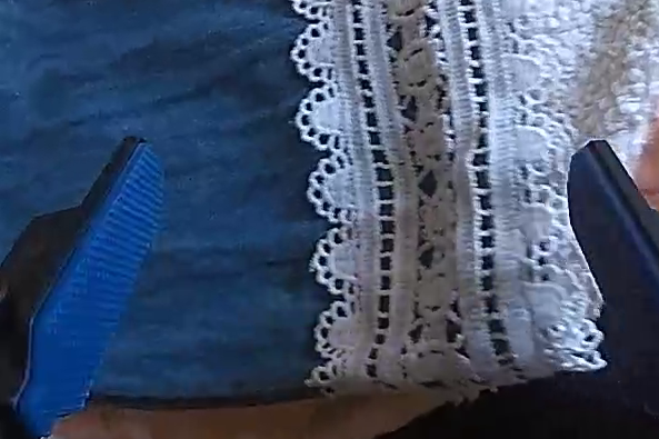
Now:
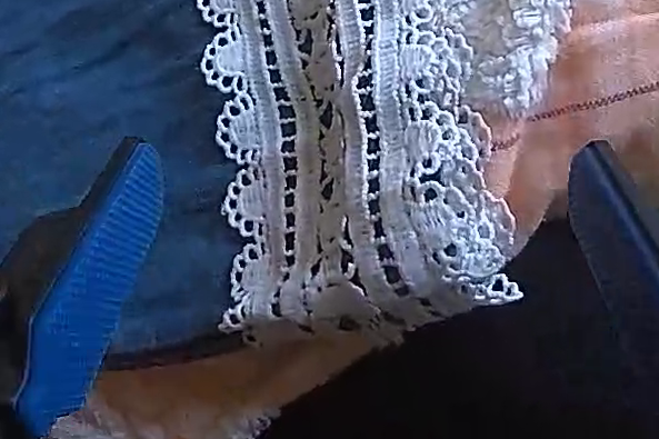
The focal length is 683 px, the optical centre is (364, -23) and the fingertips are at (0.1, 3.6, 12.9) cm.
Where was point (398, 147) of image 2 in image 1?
[512, 227]
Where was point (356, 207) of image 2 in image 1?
[467, 281]
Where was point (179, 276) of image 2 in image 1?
[258, 326]
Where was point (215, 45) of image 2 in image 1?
[311, 100]
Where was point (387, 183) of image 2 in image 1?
[502, 262]
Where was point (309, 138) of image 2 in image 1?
[407, 203]
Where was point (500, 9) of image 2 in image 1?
[602, 92]
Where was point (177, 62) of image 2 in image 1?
[267, 113]
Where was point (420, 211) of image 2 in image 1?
[535, 292]
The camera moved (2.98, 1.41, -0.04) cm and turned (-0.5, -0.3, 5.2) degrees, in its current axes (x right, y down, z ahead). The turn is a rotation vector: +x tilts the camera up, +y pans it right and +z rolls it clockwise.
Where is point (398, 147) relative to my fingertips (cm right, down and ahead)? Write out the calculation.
Same point in image 1: (512, 227)
Lens distortion: too large to triangulate
Estimated depth ≈ 13.7 cm
Right of the camera = (x − centre x) × depth ÷ focal length = (398 − 364) × 13.7 ÷ 683 = 0.7 cm
Down from the camera = (y − centre y) × depth ÷ focal length = (147 − (-23)) × 13.7 ÷ 683 = 3.4 cm
From the fingertips = (right, down, depth) − fingertips = (0.7, 3.4, 13.7) − (0.1, 3.6, 12.9) = (0.6, -0.2, 0.8) cm
Between the fingers? maybe
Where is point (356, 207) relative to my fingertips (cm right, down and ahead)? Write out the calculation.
Same point in image 1: (467, 281)
Lens distortion: too large to triangulate
Estimated depth ≈ 13.4 cm
Right of the camera ≈ -0.2 cm
Down from the camera ≈ 4.7 cm
From the fingertips = (right, down, depth) − fingertips = (-0.2, 4.7, 13.4) − (0.1, 3.6, 12.9) = (-0.3, 1.1, 0.5) cm
Between the fingers? maybe
